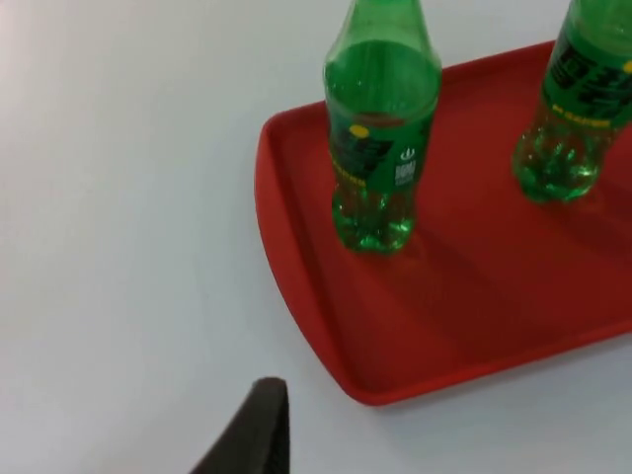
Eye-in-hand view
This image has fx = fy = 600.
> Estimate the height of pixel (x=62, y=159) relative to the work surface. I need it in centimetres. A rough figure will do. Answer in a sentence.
Its height is 0 centimetres.
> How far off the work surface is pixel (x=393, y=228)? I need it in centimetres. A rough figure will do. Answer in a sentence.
Its height is 4 centimetres.
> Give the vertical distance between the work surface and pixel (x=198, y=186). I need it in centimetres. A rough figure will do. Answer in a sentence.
Its height is 0 centimetres.
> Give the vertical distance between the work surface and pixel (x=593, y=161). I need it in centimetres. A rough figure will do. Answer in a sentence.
It's 6 centimetres up.
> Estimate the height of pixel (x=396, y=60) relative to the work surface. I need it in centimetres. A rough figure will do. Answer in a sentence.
Its height is 18 centimetres.
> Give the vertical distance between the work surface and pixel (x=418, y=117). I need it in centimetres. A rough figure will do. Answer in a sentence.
Its height is 16 centimetres.
